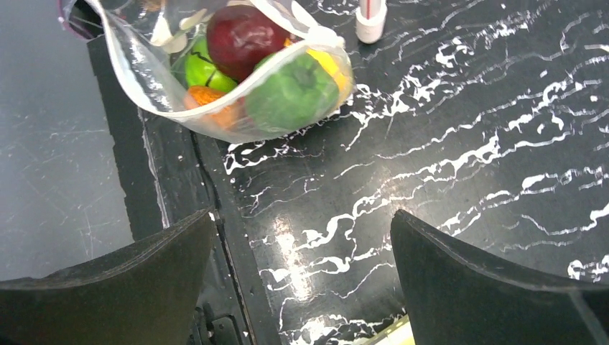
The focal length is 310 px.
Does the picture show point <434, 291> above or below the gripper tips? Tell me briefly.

In the picture, point <434, 291> is below the gripper tips.

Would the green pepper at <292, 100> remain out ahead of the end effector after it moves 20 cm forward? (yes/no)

no

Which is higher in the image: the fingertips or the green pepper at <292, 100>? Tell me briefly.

In the image, the green pepper at <292, 100> appears higher than the fingertips.

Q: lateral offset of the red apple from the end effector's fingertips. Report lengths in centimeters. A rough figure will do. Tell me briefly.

To be in line with the red apple, the fingertips should slide 5 cm left.

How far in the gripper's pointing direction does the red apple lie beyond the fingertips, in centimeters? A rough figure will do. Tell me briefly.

Looking down the gripper's axis, the fingertips are behind the red apple by 20 cm.

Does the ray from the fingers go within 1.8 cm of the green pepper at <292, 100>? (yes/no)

no

